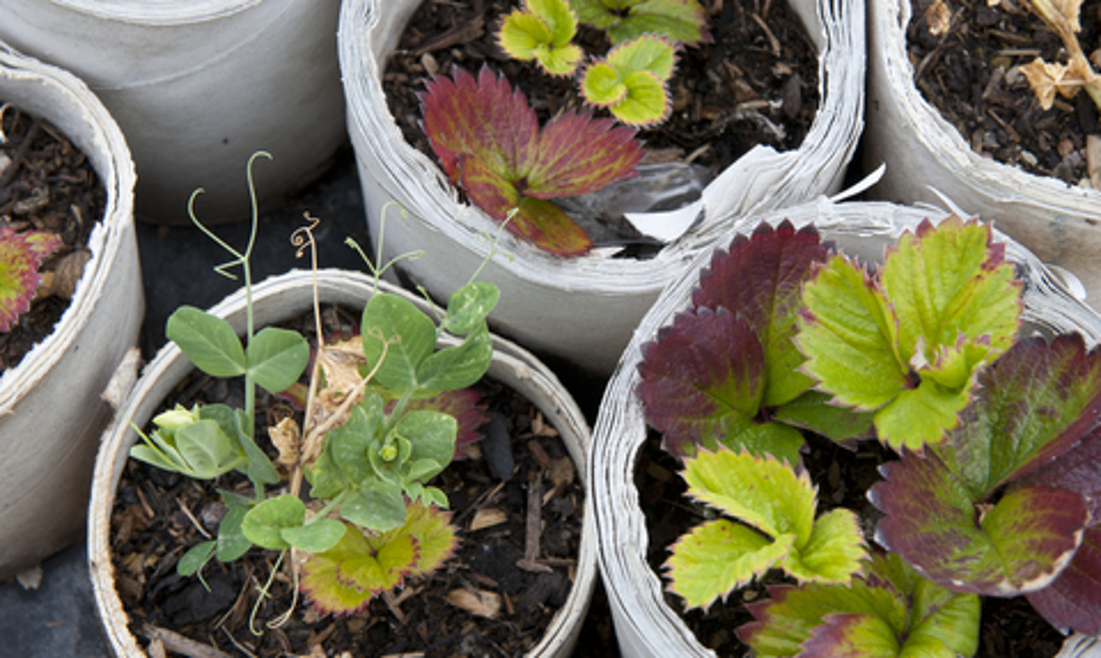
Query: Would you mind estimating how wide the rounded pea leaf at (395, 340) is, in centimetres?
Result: That'd be about 2.1 centimetres.
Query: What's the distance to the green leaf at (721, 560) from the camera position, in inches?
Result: Close to 15.2 inches.
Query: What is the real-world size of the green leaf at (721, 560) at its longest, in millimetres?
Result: 35 millimetres end to end.
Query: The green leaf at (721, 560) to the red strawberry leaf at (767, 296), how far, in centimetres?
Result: About 8.3 centimetres.
